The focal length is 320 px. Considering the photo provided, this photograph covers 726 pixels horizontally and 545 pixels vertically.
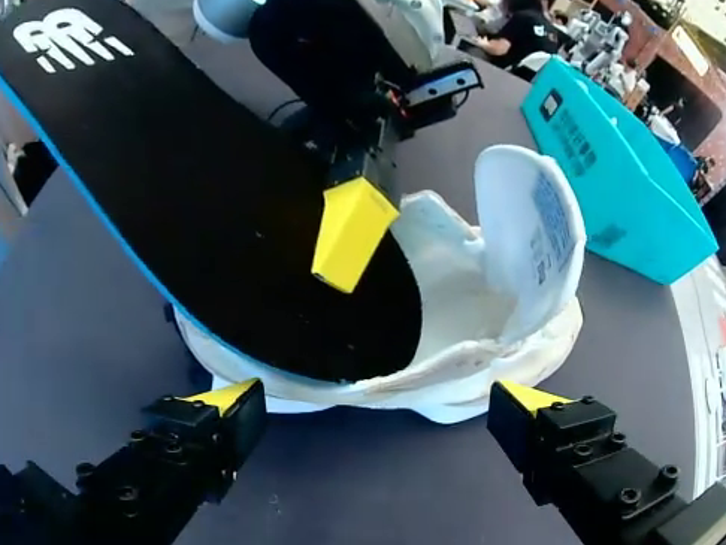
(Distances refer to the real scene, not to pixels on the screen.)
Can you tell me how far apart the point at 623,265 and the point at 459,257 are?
1.282 ft

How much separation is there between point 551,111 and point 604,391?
1.442 ft

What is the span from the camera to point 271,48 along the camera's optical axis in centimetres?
12.6

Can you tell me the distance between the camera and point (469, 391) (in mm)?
173

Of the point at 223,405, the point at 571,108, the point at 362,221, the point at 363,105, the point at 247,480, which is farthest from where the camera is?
the point at 571,108

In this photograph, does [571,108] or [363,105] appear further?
[571,108]

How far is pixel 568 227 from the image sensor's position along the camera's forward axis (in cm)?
8.3

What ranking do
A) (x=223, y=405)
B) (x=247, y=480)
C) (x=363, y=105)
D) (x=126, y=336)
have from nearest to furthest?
(x=223, y=405), (x=363, y=105), (x=247, y=480), (x=126, y=336)

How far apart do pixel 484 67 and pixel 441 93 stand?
68.8cm

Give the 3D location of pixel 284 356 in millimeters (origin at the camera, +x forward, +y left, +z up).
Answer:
(96, 25, -27)

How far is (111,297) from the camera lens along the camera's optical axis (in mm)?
186

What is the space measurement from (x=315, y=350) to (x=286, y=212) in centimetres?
4.8

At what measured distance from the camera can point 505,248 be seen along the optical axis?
13.0 cm

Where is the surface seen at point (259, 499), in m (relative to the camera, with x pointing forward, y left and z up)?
(0.152, 0.067, -0.142)

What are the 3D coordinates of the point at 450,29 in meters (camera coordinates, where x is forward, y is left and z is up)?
(1.600, -0.567, 1.654)

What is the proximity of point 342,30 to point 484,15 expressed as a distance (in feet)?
10.296

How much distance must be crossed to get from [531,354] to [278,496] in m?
0.188

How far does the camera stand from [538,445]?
0.067 metres

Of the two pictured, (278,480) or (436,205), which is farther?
(278,480)

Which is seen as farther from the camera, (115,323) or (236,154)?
(115,323)

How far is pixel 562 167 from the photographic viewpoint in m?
0.378

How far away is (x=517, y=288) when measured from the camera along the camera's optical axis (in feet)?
0.402

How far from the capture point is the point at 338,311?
116 millimetres
